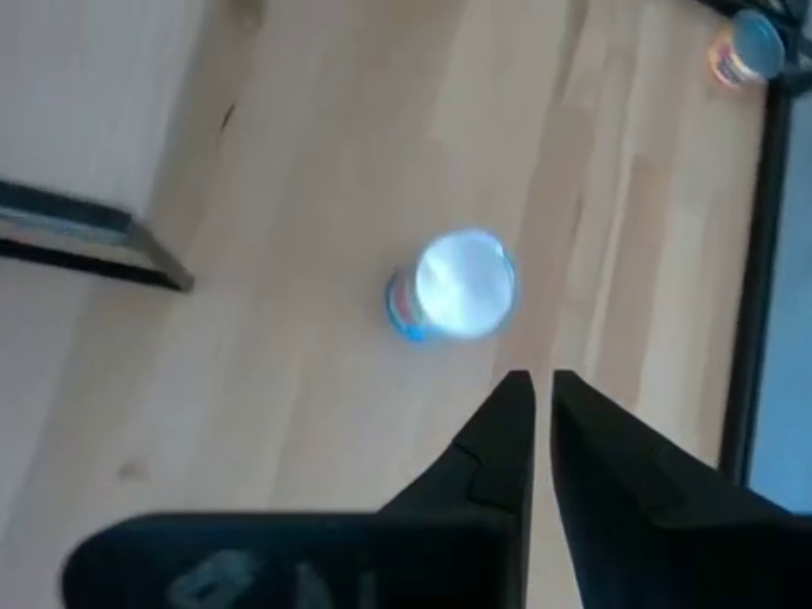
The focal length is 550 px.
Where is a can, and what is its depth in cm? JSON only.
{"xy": [450, 293], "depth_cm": 33.7}
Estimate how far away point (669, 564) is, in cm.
5.1
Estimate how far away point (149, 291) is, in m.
0.364
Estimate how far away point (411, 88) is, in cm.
44.4
